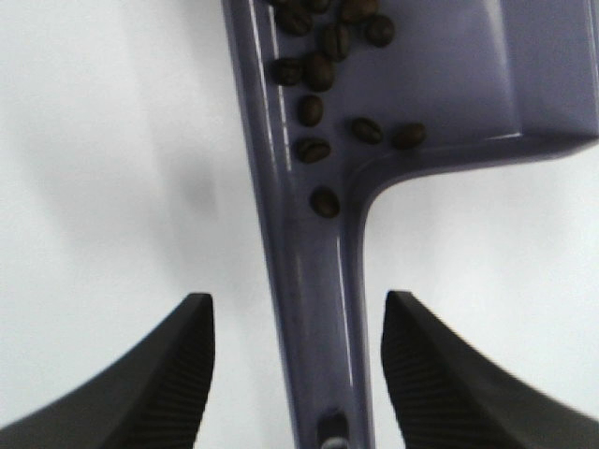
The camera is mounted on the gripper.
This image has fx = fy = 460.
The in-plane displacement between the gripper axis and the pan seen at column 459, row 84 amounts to 52 mm right and 56 mm up.
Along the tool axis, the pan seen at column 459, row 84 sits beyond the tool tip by 49 mm.
